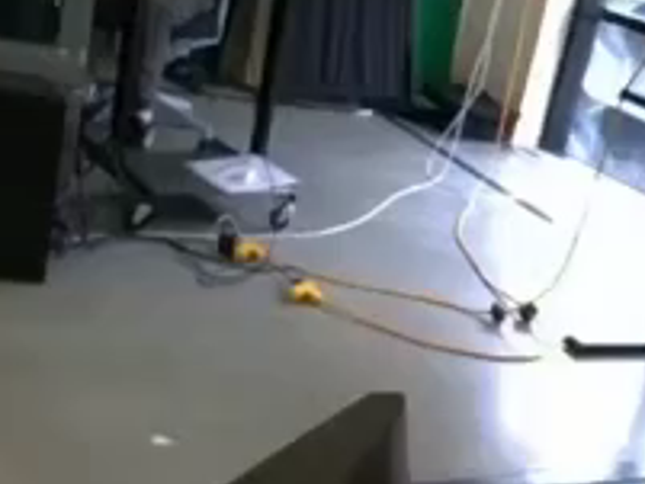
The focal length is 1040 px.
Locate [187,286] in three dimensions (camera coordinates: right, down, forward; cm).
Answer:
(-34.3, 12.1, 288.3)

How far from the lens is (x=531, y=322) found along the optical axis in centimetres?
309.0

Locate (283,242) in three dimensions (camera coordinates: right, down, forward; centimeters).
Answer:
(-10.6, 0.0, 337.9)

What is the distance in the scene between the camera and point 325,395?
243.1 cm

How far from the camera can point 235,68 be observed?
3.98 metres

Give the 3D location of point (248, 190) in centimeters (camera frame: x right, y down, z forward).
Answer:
(-20.7, -15.5, 325.4)

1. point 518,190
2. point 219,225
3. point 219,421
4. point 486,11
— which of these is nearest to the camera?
point 219,421

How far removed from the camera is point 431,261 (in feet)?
11.28

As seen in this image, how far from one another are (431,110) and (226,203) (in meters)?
1.93

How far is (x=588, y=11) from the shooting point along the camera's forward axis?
4869mm

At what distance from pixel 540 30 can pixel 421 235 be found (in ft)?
5.57

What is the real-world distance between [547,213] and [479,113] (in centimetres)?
91.9

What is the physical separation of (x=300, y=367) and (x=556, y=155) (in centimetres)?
288.0

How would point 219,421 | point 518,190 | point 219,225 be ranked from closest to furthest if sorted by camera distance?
point 219,421, point 219,225, point 518,190

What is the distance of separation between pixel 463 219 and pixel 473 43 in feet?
4.06

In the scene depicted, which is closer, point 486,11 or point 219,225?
point 219,225

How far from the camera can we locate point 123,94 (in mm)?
3339

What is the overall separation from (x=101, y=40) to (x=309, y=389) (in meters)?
1.46

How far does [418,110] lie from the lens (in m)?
4.91

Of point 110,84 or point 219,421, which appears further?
point 110,84

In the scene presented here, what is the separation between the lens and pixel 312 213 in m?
3.64

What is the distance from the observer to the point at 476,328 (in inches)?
117.06
